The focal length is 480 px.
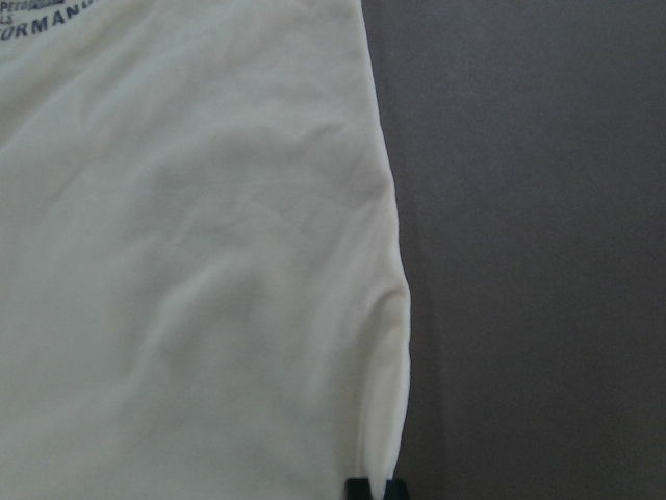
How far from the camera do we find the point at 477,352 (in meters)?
0.162

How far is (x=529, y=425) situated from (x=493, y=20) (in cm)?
16.0

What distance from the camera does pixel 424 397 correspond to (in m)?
0.159

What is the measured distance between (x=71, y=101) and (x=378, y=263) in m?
0.140

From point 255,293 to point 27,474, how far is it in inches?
3.65

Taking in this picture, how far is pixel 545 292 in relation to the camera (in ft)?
0.548

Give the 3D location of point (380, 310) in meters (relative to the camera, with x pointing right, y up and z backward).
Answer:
(0.016, -0.021, -0.162)

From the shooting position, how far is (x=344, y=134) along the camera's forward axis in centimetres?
18.9

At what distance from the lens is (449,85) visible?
0.635 feet

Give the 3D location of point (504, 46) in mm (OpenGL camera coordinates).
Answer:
(70, 83, -198)

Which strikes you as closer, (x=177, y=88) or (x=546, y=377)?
(x=546, y=377)

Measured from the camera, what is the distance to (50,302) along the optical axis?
0.552 ft

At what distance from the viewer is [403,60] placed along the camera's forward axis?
19.8 cm

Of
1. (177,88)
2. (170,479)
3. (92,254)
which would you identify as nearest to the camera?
(170,479)

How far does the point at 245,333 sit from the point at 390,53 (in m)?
0.127

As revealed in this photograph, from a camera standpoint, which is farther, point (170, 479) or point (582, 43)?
point (582, 43)

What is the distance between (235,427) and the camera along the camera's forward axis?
15.7cm

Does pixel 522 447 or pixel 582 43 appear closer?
pixel 522 447

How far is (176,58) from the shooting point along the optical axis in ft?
0.651

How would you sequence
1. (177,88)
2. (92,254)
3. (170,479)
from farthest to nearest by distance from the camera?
(177,88), (92,254), (170,479)

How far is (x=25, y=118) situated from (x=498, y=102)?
0.188 m

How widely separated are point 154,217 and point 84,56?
0.272 ft

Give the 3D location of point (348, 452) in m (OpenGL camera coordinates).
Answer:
(0.004, -0.064, -0.152)
